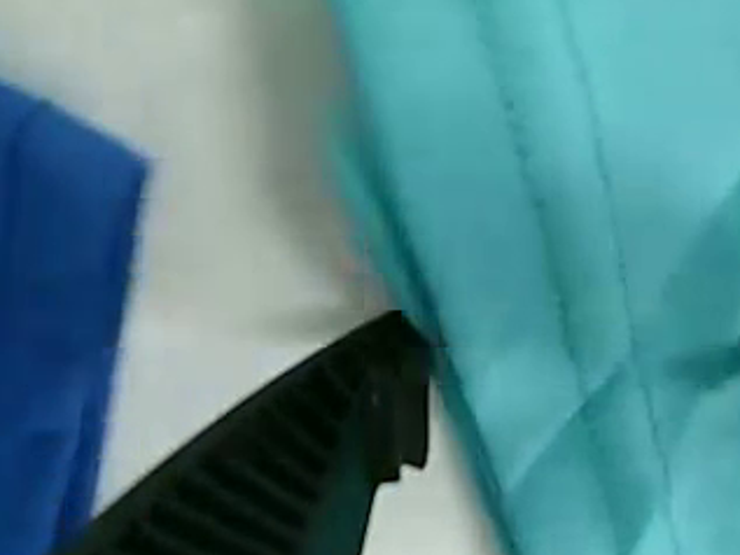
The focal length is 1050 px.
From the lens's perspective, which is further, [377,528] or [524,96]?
[377,528]

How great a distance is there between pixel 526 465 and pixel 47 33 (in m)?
0.07

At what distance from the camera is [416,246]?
114 millimetres

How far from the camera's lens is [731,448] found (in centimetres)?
12.9

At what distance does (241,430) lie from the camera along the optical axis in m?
0.11

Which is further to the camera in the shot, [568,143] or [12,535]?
[12,535]

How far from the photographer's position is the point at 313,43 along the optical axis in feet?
0.35

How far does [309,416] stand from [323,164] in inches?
1.07

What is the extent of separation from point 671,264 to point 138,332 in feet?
0.21

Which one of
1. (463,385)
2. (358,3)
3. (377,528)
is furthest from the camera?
(377,528)

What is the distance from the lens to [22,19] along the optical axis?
0.11 meters

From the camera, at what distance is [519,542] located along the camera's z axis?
13.6 cm

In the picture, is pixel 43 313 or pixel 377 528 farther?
pixel 377 528

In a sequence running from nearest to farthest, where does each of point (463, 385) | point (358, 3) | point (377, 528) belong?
point (358, 3) < point (463, 385) < point (377, 528)

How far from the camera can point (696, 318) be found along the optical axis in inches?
4.63

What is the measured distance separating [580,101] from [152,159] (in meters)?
0.05

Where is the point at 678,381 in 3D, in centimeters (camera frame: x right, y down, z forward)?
(3.6, 1.2, 12.2)

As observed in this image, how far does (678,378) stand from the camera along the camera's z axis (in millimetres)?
122

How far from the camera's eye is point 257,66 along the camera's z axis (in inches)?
4.31

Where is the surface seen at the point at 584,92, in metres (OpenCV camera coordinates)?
(0.022, -0.019, 0.104)

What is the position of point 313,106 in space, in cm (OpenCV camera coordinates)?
(-0.6, -1.8, 11.2)

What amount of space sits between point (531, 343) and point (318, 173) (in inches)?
1.22
